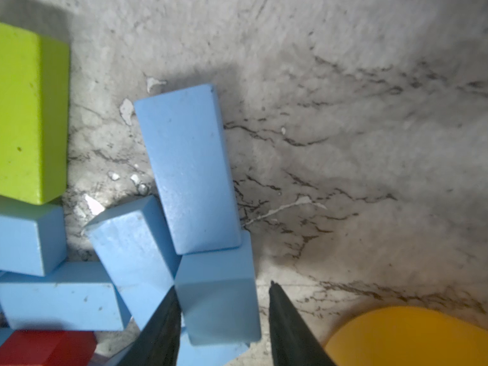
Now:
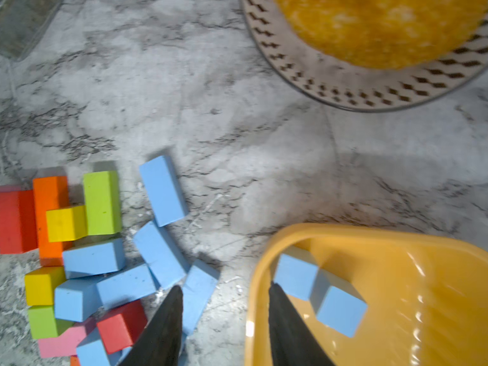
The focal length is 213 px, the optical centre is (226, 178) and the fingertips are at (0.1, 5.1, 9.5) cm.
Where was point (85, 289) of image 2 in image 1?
out of view
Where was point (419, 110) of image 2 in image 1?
out of view
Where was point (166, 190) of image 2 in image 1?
[204, 153]
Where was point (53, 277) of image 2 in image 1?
out of view
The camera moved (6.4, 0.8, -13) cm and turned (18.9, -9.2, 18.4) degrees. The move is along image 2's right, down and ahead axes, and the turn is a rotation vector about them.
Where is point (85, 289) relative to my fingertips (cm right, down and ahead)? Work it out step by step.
Same point in image 1: out of view, so can't triangulate
Depth by eye ~ 21.1 cm
Right of the camera ~ -14.0 cm
Down from the camera ~ 10.3 cm
Offset = (right, down, depth) - fingertips = (-14.0, 10.3, 21.1) - (0.1, 5.1, 9.5) = (-14.1, 5.2, 11.6) cm
Would the fingertips close on that exact spot? no
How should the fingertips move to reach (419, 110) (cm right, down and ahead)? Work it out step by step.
Same point in image 1: out of view, so can't triangulate
Depth by eye ~ 18.6 cm
Right of the camera ~ 17.0 cm
Down from the camera ~ -5.5 cm
Offset = (right, down, depth) - fingertips = (17.0, -5.5, 18.6) - (0.1, 5.1, 9.5) = (16.9, -10.6, 9.1) cm
Would the fingertips close on that exact spot? no
